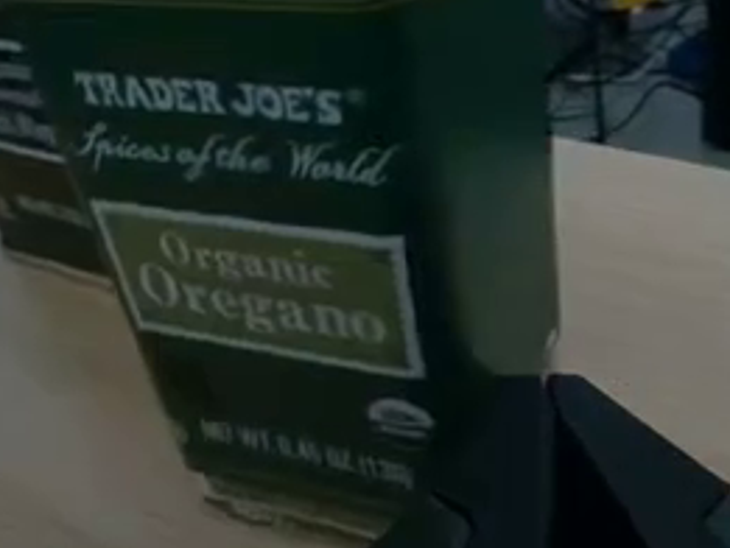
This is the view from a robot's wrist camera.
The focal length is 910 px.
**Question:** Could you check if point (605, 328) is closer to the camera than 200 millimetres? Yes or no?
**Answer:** yes

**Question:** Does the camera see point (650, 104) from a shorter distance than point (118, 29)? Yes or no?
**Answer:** no

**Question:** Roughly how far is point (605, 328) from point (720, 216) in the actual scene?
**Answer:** 38 millimetres

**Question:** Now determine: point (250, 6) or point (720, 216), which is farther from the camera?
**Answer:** point (720, 216)

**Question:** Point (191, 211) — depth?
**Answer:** 96 millimetres

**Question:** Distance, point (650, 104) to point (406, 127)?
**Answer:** 2155 millimetres

